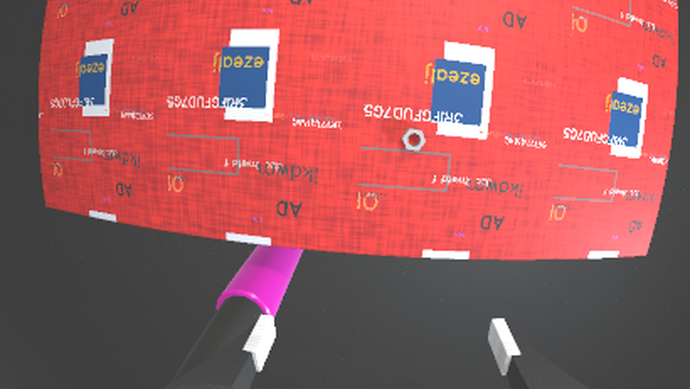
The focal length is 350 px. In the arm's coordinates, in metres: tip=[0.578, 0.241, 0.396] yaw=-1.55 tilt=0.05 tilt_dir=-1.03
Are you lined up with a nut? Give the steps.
Nut: at (418, 145)
Where the gripper would land: (374, 185)
Gap right in the picture ≈ 0.053 m
Gap up in the picture ≈ 0.054 m
Picture right, in the arm's axes = (cos(yaw), sin(yaw)) = (cos(-1.55), sin(-1.55)) = (0.021, -1.000)
Picture up, in the arm's axes = (-sin(yaw), cos(yaw)) = (1.000, 0.021)
Move = gap right × picture right + gap up × picture up = 0.053 × (0.021, -1.000) + 0.054 × (1.000, 0.021) = (0.055, -0.052) m
New position = tip + move = (0.578, 0.241) + (0.055, -0.052) = (0.633, 0.189) m
Distance to move = √(0.055² + (-0.052)²) = 0.076 m
Lined up (within 0.02 m)? 0.076 ≥ 0.02, so no
